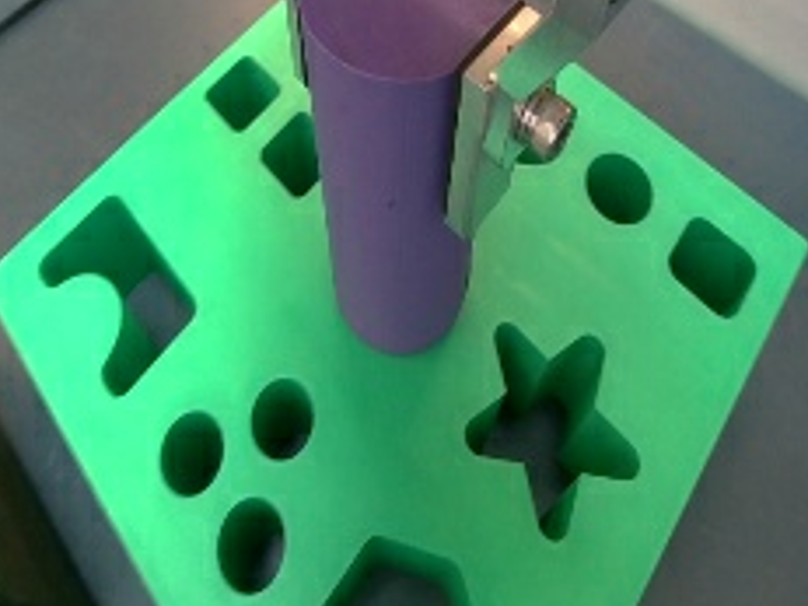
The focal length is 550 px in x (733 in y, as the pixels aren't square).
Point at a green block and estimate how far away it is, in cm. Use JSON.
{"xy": [624, 292], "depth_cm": 20.2}
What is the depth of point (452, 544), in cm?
17.0
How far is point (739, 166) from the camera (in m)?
0.282
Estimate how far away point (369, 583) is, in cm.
21.0
